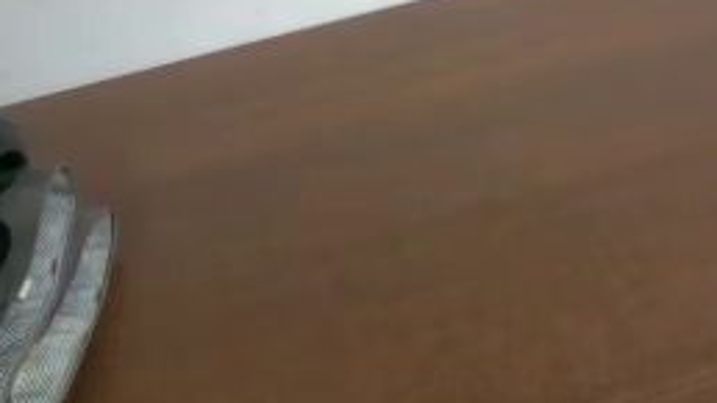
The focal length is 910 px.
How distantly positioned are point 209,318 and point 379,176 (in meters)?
0.13

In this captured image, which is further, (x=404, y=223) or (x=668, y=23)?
(x=668, y=23)

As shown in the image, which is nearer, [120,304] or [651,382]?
[651,382]

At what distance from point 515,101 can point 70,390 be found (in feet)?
0.95

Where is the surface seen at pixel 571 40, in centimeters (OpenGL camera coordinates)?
(12.6, 9.8, -57.0)

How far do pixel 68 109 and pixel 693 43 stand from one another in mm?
381

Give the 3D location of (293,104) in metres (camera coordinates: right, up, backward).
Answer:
(-0.040, 0.058, -0.542)

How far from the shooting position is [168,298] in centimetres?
39.9

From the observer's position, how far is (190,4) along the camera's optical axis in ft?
1.98

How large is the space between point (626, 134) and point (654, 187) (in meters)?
0.05

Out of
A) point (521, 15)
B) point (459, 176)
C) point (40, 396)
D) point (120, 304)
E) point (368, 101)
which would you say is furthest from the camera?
point (521, 15)

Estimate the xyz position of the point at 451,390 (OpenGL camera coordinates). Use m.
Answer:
(0.032, -0.068, -0.339)

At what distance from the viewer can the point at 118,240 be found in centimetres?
44.0

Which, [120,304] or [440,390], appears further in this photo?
[120,304]

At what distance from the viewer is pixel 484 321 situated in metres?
0.37

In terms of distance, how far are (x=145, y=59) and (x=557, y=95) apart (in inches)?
10.86

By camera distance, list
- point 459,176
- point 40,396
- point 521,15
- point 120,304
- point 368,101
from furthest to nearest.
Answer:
point 521,15, point 368,101, point 459,176, point 120,304, point 40,396

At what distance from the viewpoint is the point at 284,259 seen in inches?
16.32

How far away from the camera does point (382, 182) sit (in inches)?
18.13

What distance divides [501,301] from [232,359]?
11.1 cm

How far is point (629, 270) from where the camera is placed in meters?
0.39

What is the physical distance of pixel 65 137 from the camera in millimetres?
541

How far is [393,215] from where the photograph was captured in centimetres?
43.4
